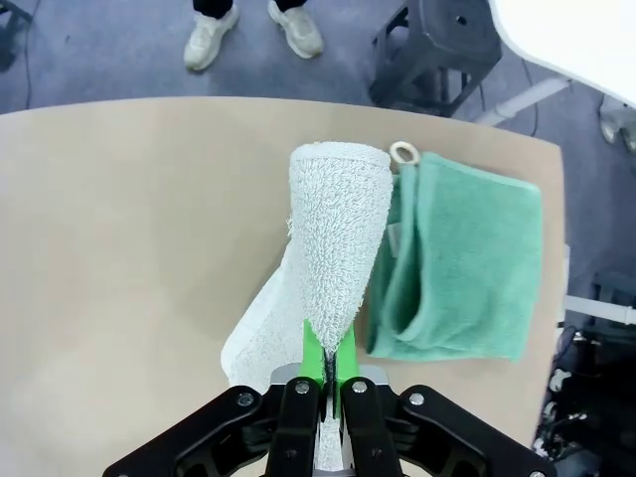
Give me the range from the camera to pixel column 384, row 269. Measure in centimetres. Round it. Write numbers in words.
Thirty-three centimetres.
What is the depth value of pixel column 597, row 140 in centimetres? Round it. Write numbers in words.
One hundred thirty-eight centimetres.
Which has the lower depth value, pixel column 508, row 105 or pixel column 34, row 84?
Pixel column 508, row 105.
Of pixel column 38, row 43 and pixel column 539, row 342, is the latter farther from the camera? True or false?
False.
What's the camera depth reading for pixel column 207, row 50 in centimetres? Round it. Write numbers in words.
One hundred ten centimetres.
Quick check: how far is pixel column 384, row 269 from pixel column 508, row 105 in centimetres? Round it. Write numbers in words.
Seventy-one centimetres.
